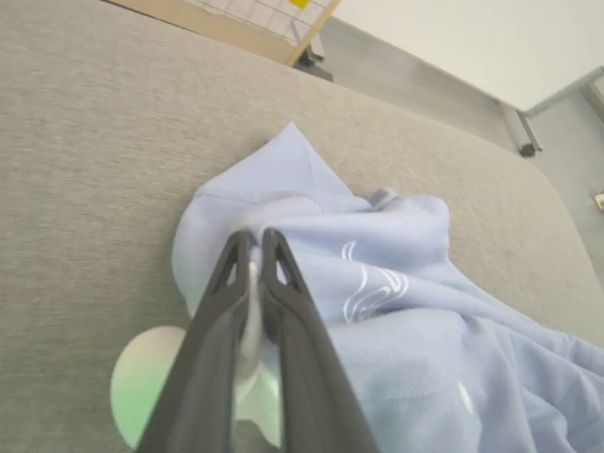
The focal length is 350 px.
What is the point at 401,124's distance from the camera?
37.0 cm

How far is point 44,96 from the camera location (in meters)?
0.157

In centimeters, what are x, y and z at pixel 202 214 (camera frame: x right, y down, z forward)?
(-4.9, -0.6, 16.6)

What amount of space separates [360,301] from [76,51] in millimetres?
212

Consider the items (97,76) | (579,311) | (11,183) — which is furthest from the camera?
(579,311)

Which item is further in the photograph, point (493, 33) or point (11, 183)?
point (493, 33)

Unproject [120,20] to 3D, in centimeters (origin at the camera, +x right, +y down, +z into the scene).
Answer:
(-12.2, -14.1, 21.1)

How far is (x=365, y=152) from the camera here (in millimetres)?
305

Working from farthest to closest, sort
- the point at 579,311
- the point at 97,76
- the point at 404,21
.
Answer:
1. the point at 404,21
2. the point at 579,311
3. the point at 97,76

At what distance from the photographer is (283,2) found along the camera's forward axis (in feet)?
2.391

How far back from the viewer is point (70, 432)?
0.119m

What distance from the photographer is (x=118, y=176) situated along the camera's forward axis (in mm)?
164

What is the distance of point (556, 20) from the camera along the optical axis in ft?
3.805

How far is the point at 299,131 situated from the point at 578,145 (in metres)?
2.384

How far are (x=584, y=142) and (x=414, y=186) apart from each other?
240.8 centimetres

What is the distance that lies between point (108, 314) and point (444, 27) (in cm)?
128.4

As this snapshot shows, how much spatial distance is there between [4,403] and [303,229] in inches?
5.48

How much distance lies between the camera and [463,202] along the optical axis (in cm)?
37.5

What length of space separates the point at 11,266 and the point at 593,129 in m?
3.030

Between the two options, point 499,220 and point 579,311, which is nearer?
point 499,220

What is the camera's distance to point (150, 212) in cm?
16.8

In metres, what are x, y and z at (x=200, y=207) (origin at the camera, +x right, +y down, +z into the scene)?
(-0.051, -0.010, 0.168)

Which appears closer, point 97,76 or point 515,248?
point 97,76
